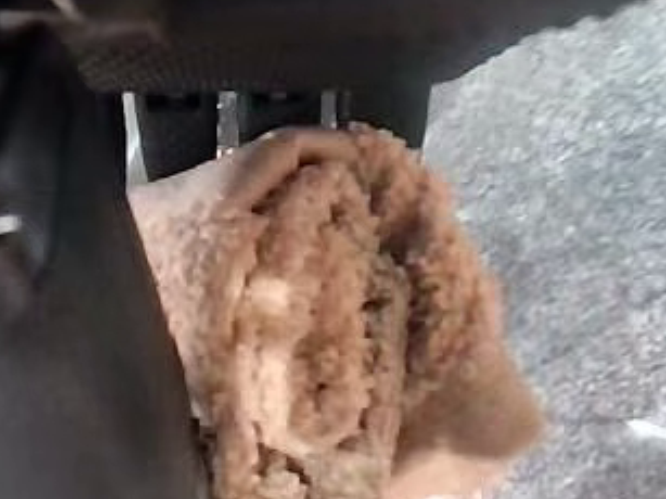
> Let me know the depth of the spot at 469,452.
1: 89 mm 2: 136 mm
1: 89 mm
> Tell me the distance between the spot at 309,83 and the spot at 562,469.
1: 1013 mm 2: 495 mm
2: 495 mm
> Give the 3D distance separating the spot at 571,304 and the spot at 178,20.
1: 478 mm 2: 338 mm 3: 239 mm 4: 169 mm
1: 478 mm
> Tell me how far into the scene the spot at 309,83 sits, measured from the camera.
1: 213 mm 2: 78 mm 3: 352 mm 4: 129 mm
2: 78 mm
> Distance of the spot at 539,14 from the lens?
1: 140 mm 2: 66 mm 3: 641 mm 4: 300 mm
2: 66 mm
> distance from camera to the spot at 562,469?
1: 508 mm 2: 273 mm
1: 508 mm
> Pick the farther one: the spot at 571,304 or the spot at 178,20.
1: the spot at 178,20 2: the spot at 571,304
2: the spot at 571,304
